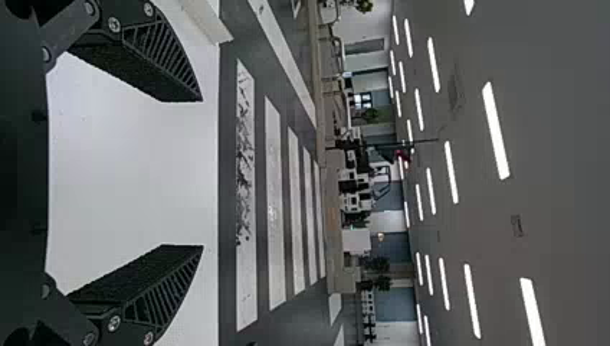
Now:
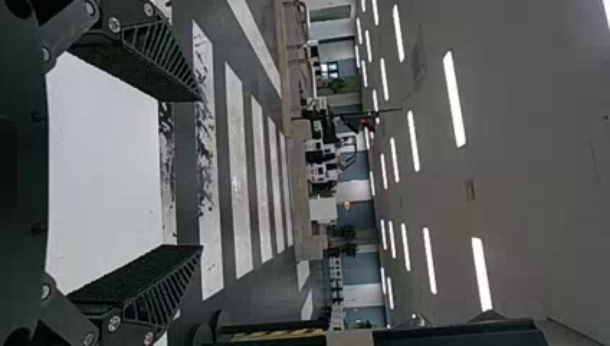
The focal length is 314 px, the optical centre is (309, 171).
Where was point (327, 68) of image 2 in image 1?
[360, 98]
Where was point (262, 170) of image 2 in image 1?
[297, 200]
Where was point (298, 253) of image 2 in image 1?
[330, 285]
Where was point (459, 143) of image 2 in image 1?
[502, 175]
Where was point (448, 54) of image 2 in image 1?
[487, 84]
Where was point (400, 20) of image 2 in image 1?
[435, 53]
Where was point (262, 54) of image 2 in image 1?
[298, 86]
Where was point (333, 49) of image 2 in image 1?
[366, 80]
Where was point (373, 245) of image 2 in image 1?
[408, 280]
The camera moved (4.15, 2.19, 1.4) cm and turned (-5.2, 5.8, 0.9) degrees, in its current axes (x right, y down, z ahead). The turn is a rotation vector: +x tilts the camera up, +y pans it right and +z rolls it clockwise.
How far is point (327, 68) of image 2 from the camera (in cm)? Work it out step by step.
Match in image 1: (360, 98)
Lens distortion: small
With the camera's turn undone = (360, 98) rotated by (5.2, -5.8, -0.9) degrees = (327, 68)
Disparity in x = 327 − 327 = 0 px, too small to triangulate
Depth by eye ≈ 1512.4 cm
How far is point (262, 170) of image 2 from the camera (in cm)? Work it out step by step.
Match in image 1: (297, 200)
Lens distortion: small
With the camera's turn undone = (297, 200) rotated by (5.2, -5.8, -0.9) degrees = (265, 172)
Disparity in x = 265 − 262 = 3 px, too small to triangulate
Depth by eye ≈ 445.9 cm
